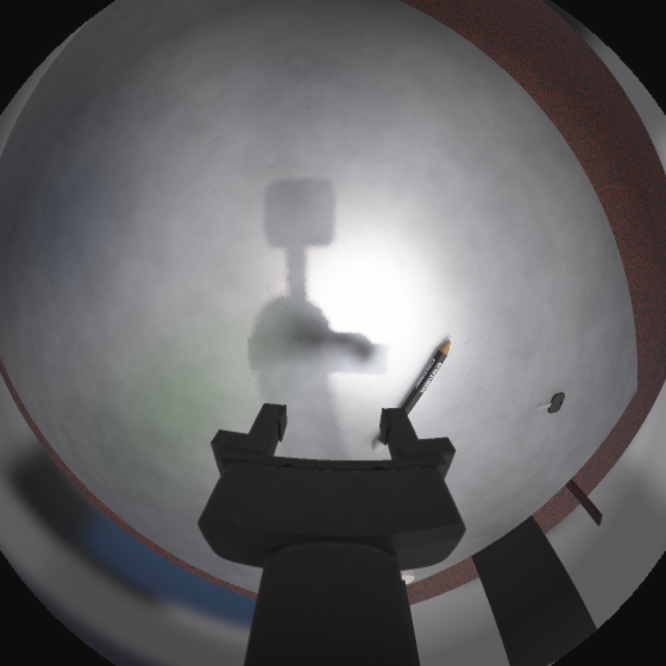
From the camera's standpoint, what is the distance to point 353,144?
148mm

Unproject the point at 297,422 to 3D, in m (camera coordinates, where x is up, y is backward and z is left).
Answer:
(-0.080, -0.208, 0.031)

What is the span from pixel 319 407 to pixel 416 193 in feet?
0.62

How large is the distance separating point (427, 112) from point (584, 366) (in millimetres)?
339

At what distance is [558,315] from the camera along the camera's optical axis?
18.1 centimetres

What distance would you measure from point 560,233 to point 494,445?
0.24m

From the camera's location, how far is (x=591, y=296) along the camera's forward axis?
0.17 metres

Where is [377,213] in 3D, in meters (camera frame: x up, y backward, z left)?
(0.087, -0.163, -0.032)

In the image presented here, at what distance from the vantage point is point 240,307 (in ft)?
0.60

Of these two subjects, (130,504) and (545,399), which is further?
(130,504)

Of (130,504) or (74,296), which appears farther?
(130,504)

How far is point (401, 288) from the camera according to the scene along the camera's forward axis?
0.583 feet

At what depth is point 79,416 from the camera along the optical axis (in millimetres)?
224

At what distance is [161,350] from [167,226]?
112 millimetres

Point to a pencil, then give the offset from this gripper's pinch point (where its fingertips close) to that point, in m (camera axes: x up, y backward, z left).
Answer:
(420, 387), offset (0.005, -0.051, -0.070)

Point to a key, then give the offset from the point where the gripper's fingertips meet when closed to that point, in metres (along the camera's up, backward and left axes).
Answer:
[553, 403], offset (-0.037, -0.068, -0.266)

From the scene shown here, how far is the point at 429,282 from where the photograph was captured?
0.578 feet

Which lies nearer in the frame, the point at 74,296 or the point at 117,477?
the point at 74,296

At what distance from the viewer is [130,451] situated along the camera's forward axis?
0.760ft
